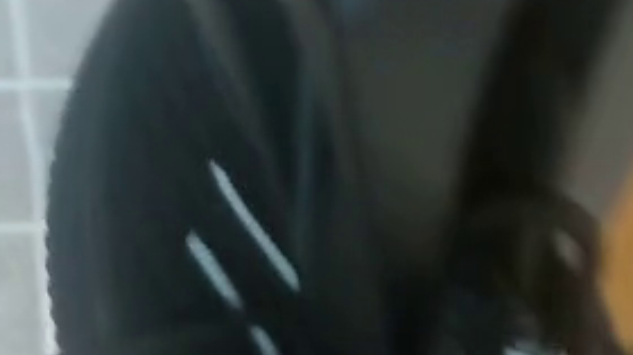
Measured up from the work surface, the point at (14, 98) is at 0.0 cm.
